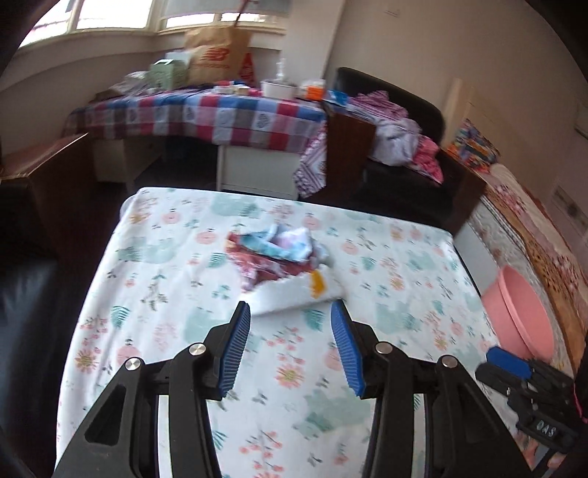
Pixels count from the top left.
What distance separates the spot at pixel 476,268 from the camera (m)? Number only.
0.923
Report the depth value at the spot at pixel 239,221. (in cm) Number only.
26.7
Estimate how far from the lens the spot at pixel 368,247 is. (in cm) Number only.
28.9
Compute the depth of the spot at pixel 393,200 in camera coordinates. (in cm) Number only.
91.4
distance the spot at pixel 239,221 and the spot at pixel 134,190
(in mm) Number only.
1096
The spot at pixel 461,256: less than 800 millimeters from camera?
No.
